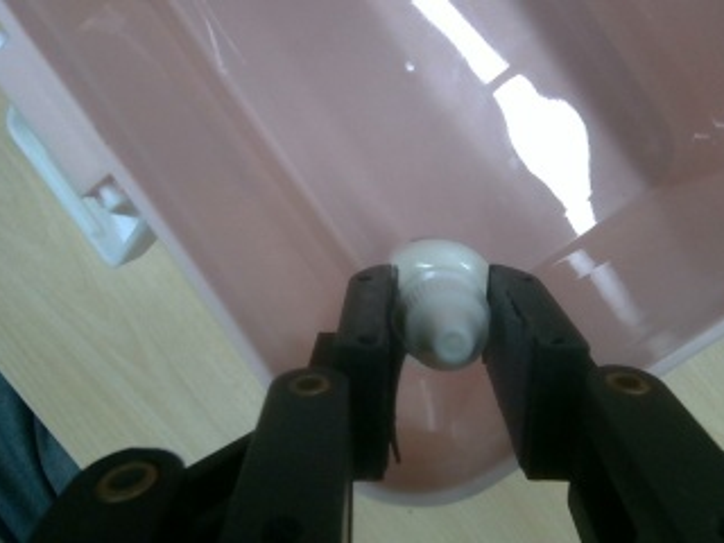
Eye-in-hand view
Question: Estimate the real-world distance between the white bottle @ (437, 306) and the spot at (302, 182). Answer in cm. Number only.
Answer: 14.0

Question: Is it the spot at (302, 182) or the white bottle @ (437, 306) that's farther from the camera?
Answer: spot at (302, 182)

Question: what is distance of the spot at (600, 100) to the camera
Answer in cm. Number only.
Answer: 19.9

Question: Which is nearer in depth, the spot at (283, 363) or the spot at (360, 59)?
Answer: spot at (283, 363)

